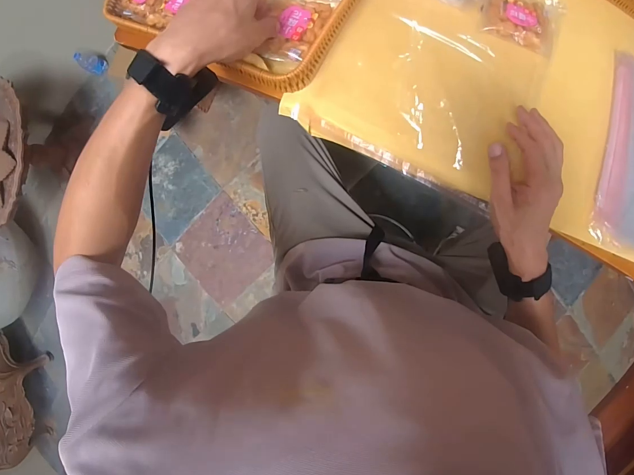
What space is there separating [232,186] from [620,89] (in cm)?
110.3

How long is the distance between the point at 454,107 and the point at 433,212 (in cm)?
74.8

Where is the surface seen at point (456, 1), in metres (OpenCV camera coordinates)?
(0.166, -0.286, 0.327)

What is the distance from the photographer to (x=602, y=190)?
0.33m

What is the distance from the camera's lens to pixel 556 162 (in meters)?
0.29

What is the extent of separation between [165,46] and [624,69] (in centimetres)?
56.2

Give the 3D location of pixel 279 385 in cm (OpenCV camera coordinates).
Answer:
(-2.8, 10.5, 23.2)

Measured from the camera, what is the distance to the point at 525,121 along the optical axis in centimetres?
31.0

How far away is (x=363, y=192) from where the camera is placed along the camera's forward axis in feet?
3.64

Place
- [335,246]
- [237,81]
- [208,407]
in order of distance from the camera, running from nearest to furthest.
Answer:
1. [208,407]
2. [237,81]
3. [335,246]

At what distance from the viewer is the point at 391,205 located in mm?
1103

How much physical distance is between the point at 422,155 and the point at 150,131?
27.6 cm

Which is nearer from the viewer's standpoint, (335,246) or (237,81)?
(237,81)

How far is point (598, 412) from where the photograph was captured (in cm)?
102.2

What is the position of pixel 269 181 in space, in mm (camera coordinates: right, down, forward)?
(-85, -99, 613)

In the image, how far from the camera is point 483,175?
0.35 m

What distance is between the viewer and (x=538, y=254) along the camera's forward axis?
324 mm

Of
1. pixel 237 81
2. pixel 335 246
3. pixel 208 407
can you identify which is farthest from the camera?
pixel 335 246

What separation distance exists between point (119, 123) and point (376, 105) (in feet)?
0.86

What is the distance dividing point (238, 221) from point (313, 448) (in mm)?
1034

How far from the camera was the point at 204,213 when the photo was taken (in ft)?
3.86
